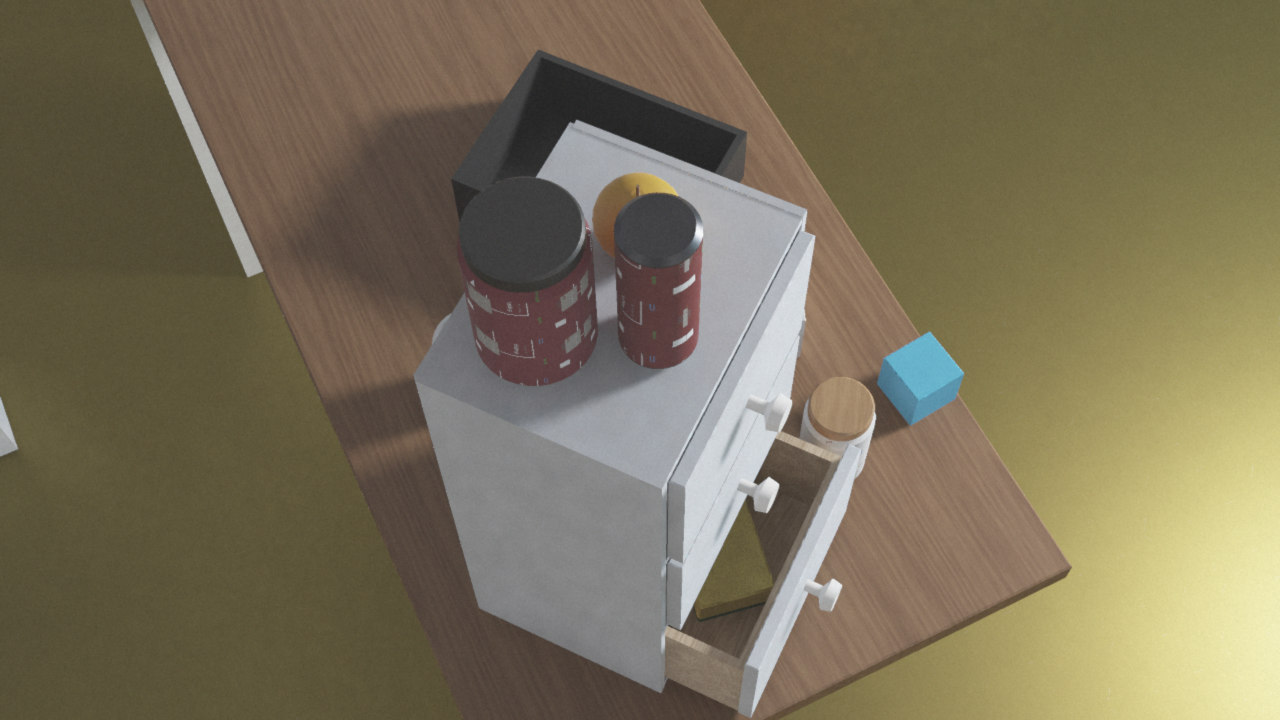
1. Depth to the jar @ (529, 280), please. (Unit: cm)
95 centimetres.
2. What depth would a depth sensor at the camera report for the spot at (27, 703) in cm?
234 centimetres.
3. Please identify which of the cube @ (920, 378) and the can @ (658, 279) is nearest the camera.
The can.
